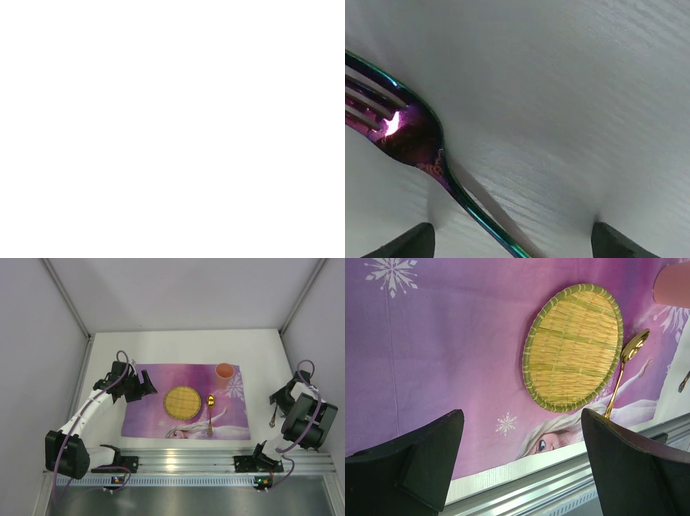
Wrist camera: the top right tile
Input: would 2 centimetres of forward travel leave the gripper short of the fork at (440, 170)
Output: no
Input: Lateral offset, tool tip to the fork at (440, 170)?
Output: Seen from the wrist camera, the fork at (440, 170) is offset from the fingertips by 2.6 centimetres left.
